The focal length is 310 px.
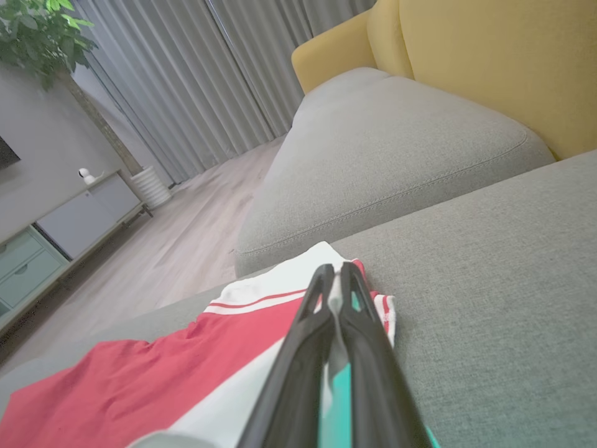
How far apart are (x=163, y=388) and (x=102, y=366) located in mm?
107

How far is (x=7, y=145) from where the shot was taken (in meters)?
2.373

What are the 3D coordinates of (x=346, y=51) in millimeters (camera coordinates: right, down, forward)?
(375, -1319, 2427)

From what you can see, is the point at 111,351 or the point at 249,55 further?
the point at 249,55

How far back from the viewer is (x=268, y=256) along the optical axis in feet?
1.714

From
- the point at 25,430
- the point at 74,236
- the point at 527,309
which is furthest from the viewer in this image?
the point at 74,236

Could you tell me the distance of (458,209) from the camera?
29.0 centimetres

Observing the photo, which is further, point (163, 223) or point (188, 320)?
point (163, 223)

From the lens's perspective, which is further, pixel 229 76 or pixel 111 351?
pixel 229 76

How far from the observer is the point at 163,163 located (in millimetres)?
3994

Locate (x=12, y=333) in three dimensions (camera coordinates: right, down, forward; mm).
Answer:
(-1819, 699, 2034)

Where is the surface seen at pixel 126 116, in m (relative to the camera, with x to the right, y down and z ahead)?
(-1.933, -1.206, 3.778)

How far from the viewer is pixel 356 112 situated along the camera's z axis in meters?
0.900

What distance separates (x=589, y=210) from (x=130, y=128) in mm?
4313

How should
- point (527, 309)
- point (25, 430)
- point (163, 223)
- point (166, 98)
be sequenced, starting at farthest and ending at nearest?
point (166, 98) → point (163, 223) → point (25, 430) → point (527, 309)

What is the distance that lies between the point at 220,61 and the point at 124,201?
174.3 centimetres

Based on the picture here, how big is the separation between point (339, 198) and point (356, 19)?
2450 mm

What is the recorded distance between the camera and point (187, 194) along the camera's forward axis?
3223 millimetres

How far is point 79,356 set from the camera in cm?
39.4

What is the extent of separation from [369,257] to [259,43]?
356.0 centimetres

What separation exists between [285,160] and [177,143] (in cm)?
340.8

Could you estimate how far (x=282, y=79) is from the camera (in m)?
3.414

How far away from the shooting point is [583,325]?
0.446ft
